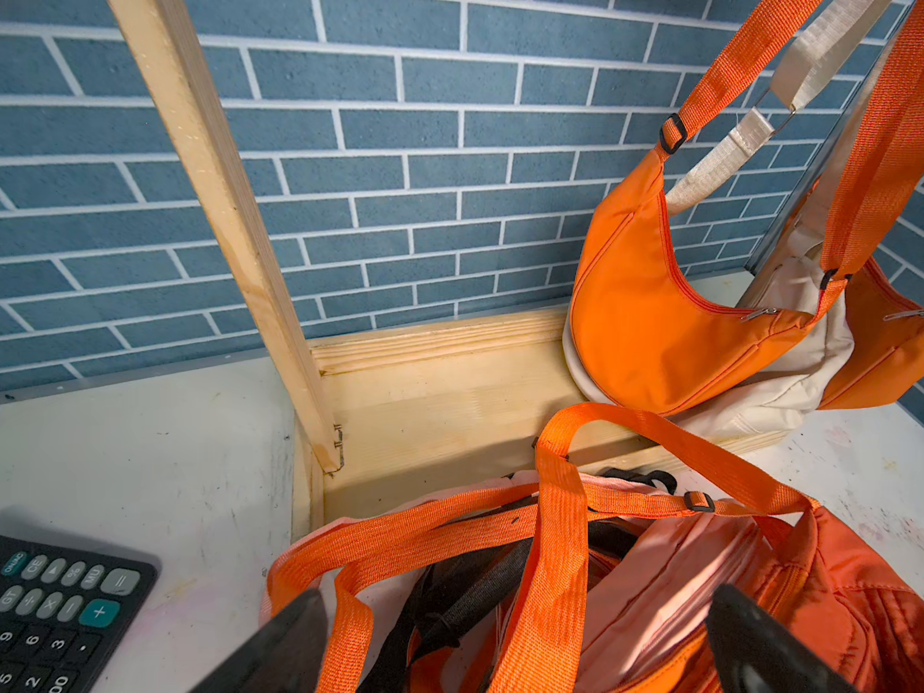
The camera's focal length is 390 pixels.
If you covered the half of the photo that does show the part of the orange bag @ (824, 583), which half would stay visible, left or right?
Answer:
left
Say someone nudges the black calculator @ (58, 600) straight away from the middle of the picture. Would it slide right or left?
Answer:
left
